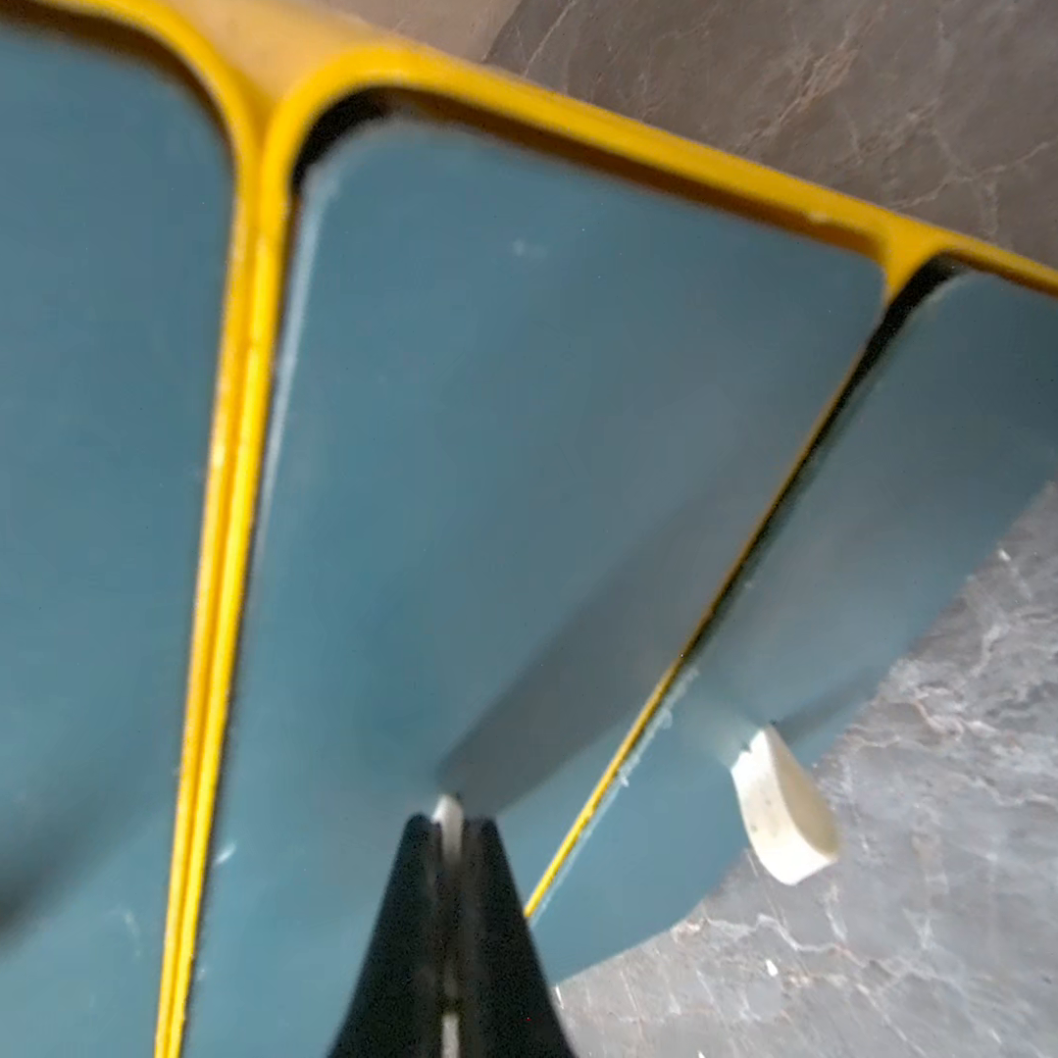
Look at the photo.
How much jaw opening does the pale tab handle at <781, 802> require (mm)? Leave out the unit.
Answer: 15
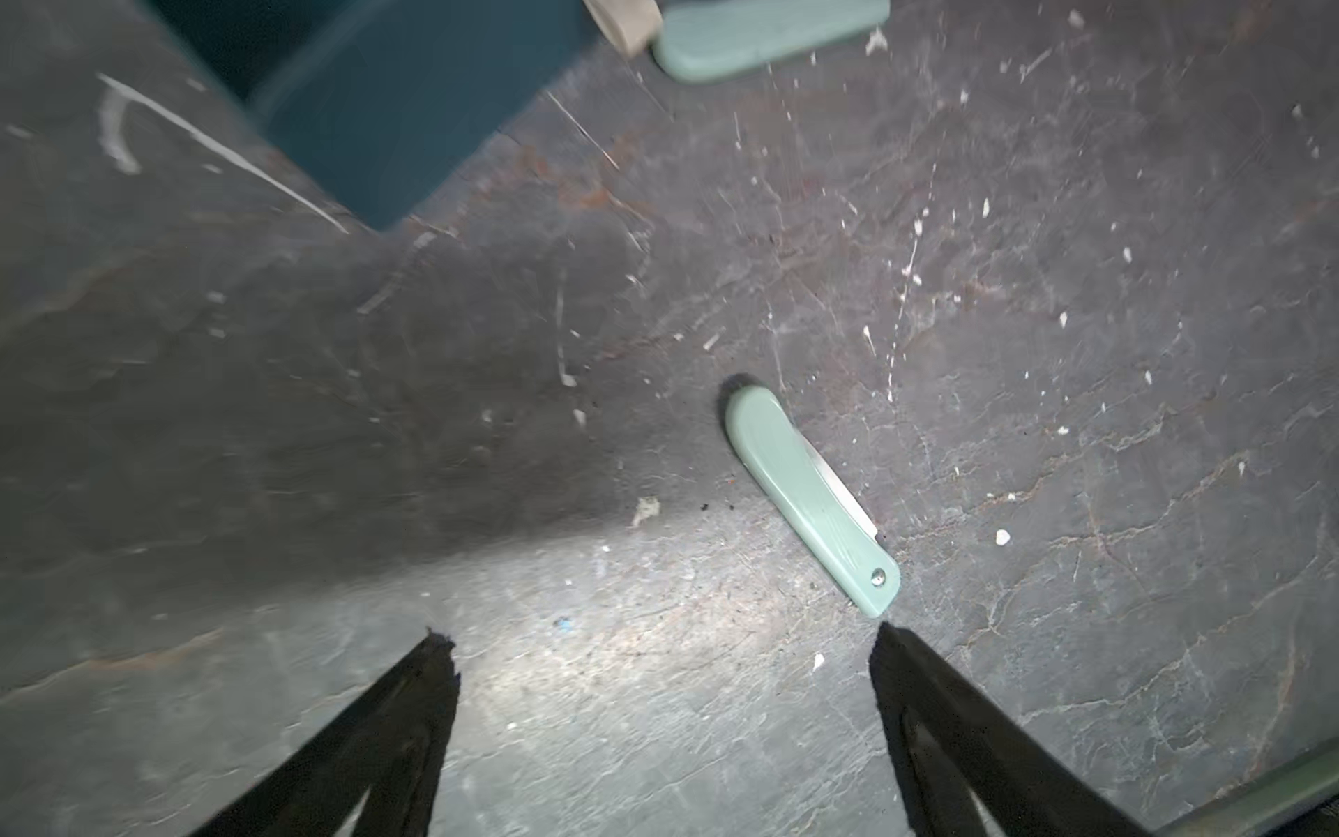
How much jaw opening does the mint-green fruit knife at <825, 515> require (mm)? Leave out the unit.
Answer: 25
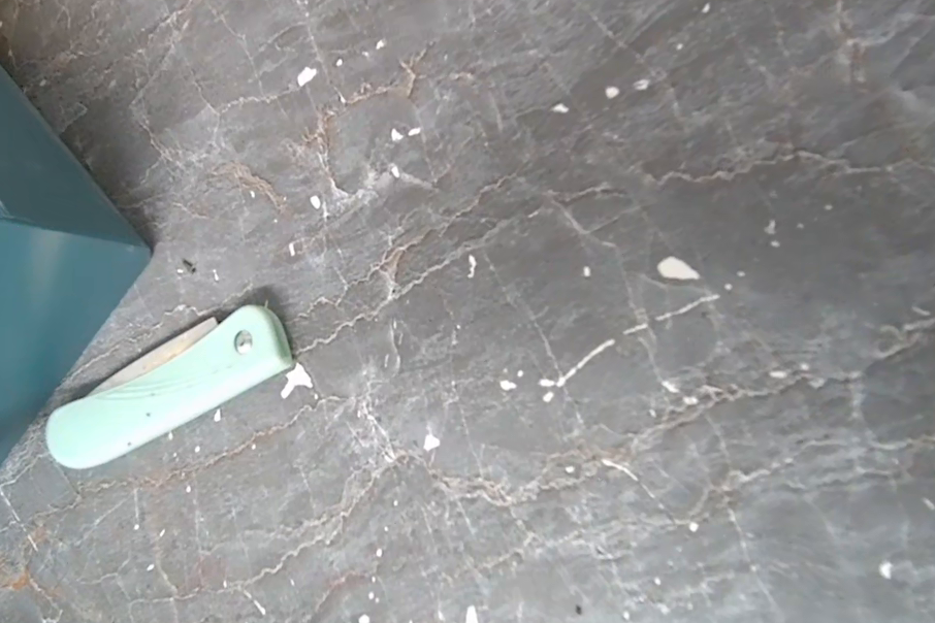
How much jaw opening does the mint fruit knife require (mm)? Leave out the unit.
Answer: 26
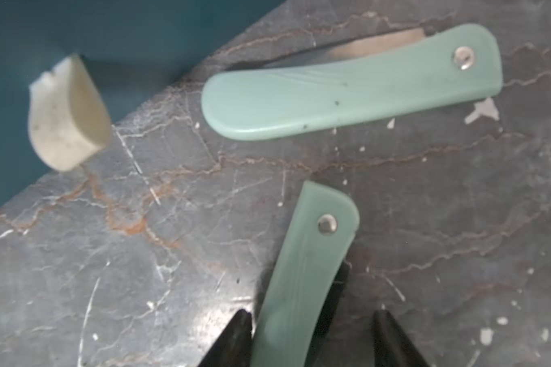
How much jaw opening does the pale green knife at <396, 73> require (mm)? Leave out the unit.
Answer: 27
